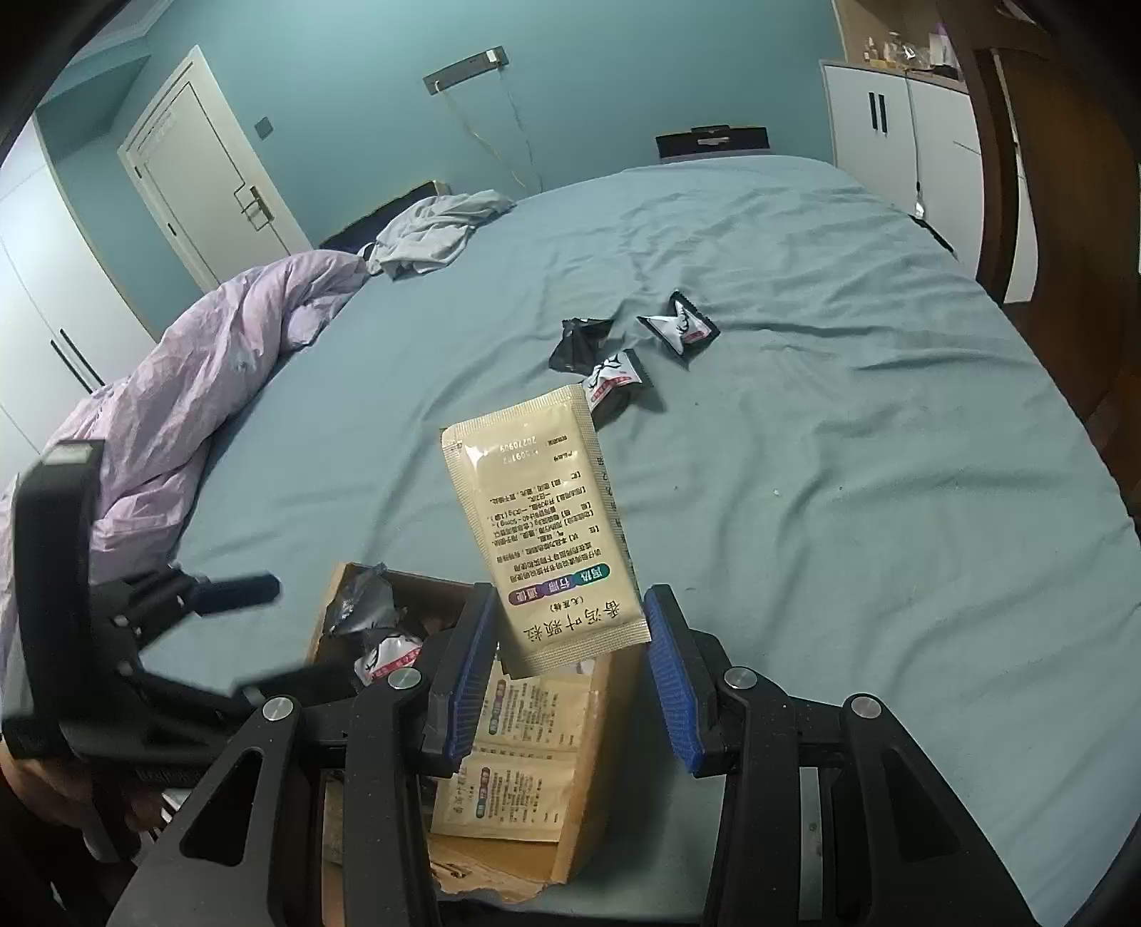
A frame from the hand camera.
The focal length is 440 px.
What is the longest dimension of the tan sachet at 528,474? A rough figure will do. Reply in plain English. I'd put the tan sachet at 528,474 at 7 centimeters.
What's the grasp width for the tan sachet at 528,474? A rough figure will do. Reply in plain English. Just about 4 centimeters.
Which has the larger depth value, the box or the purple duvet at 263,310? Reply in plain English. The purple duvet is deeper.
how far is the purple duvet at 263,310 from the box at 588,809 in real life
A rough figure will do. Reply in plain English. Close to 90 centimeters.
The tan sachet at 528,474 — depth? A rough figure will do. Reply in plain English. I'd estimate 12 centimeters.
